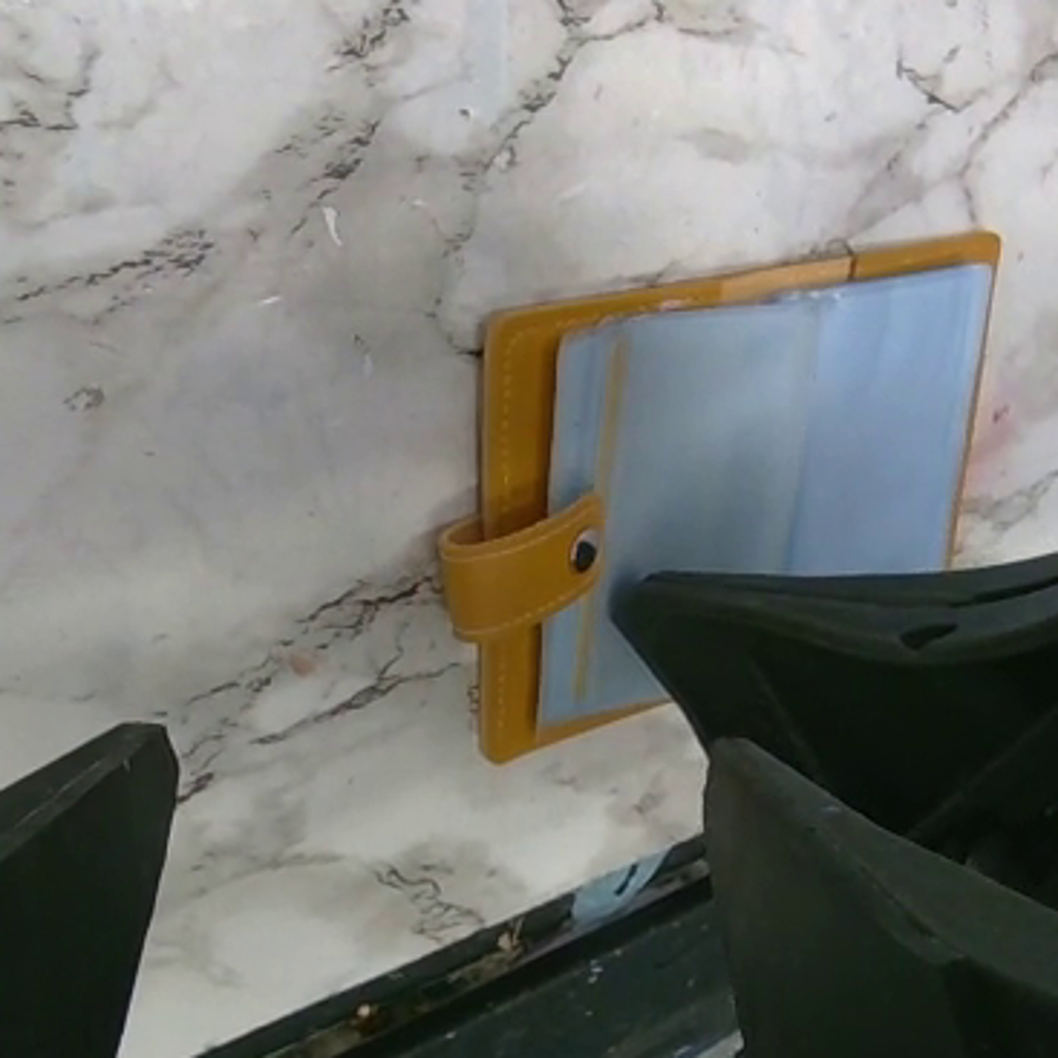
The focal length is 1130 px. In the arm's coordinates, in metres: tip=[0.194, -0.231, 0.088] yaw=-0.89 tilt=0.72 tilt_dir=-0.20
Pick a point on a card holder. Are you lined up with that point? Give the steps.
Card holder: pixel (529, 554)
Where the gripper would land if lowered vertically: (208, 580)
Error right in the picture ≈ 0.060 m
Error up in the picture ≈ -0.002 m
Picture right, in the arm's axes = (cos(yaw), sin(yaw)) = (cos(-0.89), sin(-0.89)) = (0.629, -0.777)
Picture up, in the arm's axes = (-sin(yaw), cos(yaw)) = (0.777, 0.629)
Move = error right · picture right + error up · picture up = 0.060 · (0.629, -0.777) + (-0.002) · (0.777, 0.629) = (0.036, -0.048) m
Target = tip + move = (0.194, -0.231) + (0.036, -0.048) = (0.230, -0.279) m
Length of the move = √(0.036² + (-0.048)²) = 0.060 m
Lined up (within 0.02 m)? 0.060 ≥ 0.02, so no
